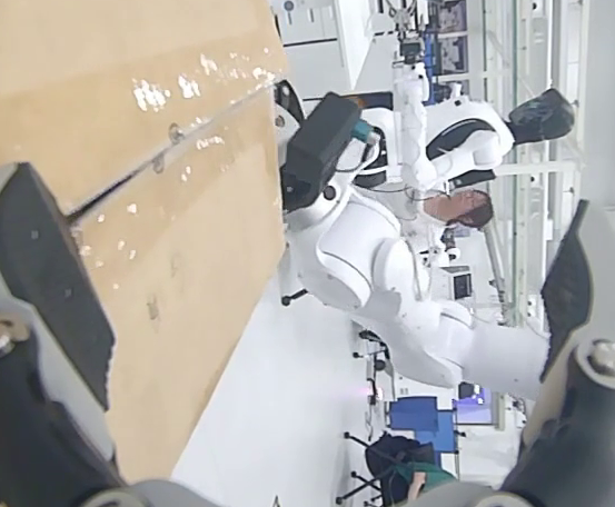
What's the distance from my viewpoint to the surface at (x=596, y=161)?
~834.5 centimeters
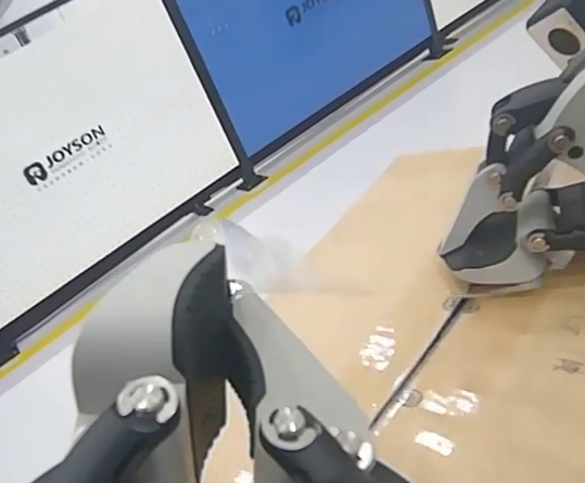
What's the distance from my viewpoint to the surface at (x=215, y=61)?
~249.5 centimeters
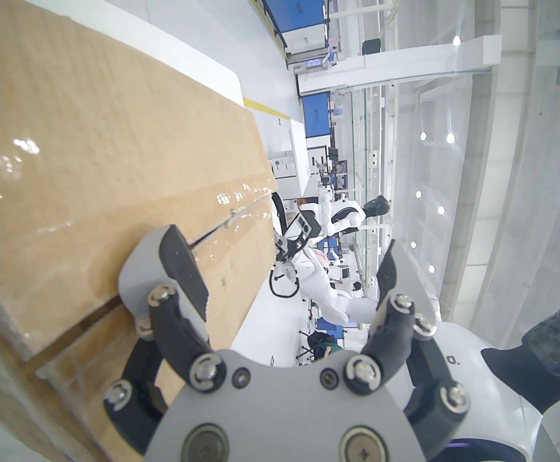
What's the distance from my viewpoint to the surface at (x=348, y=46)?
~622.1 centimeters
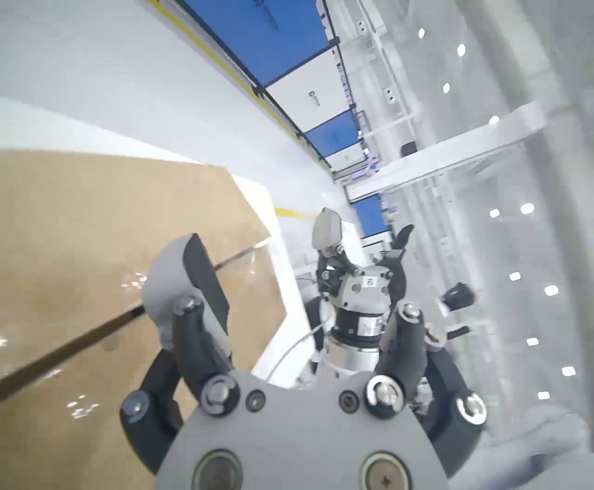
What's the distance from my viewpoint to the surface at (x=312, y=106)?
~336.3 centimeters
